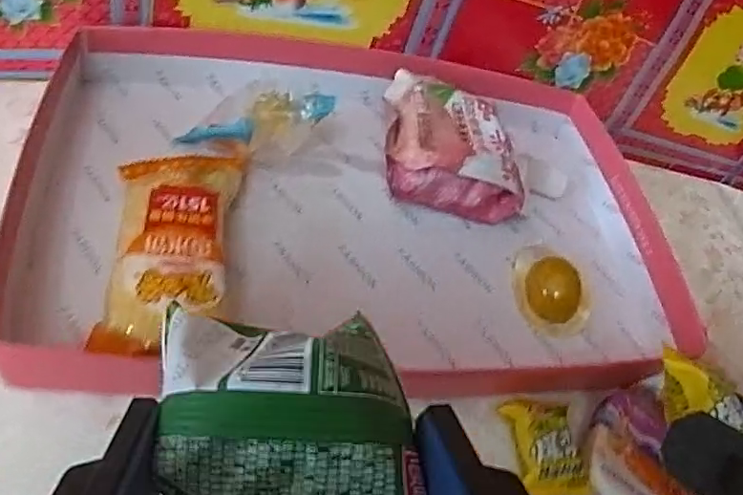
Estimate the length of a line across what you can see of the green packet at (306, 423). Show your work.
True span ≈ 4.9 cm
Edge pixels: (159, 427), (410, 421)
Span in the image = √((410 − 159)² + (427 − 421)²) = 251 px
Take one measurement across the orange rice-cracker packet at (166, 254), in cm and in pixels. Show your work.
True span ≈ 3.7 cm
Edge pixels: (118, 246), (224, 265)
Span in the image = √((224 − 118)² + (265 − 246)²) = 108 px
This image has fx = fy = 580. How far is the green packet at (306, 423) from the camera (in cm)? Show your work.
Depth = focal length × true span ÷ span in the image = 580 × 4.9 ÷ 251 = 11.3 cm
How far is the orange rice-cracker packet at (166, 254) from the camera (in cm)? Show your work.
Depth = focal length × true span ÷ span in the image = 580 × 3.7 ÷ 108 = 19.9 cm
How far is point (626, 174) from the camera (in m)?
0.268
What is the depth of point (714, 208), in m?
0.327
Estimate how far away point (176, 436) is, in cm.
10.4
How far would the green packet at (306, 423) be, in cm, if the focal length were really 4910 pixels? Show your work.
Depth = focal length × true span ÷ span in the image = 4910 × 4.9 ÷ 251 = 95.9 cm
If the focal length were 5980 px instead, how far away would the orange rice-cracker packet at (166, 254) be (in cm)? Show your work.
Depth = focal length × true span ÷ span in the image = 5980 × 3.7 ÷ 108 = 204.9 cm
